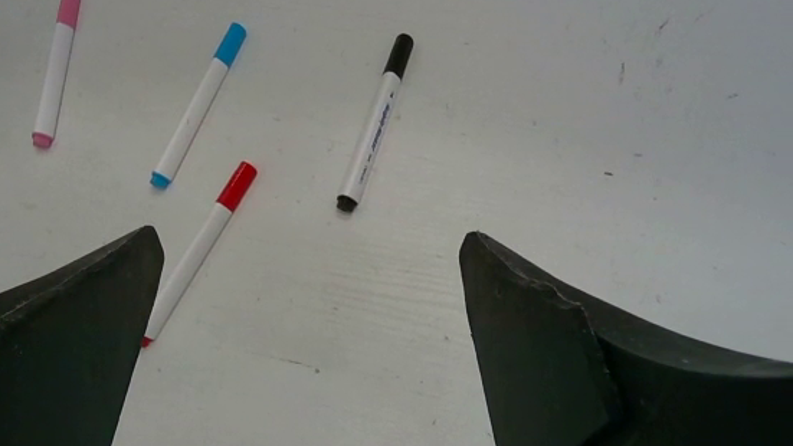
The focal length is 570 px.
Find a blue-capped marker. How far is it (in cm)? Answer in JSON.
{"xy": [225, 55], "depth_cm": 37.6}
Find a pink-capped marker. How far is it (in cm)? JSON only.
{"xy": [52, 94], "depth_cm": 38.7}
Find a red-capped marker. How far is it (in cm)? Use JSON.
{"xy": [170, 292], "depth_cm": 33.0}
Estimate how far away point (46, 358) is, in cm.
9.2
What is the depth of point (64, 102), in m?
0.386
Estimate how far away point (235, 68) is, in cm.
38.0
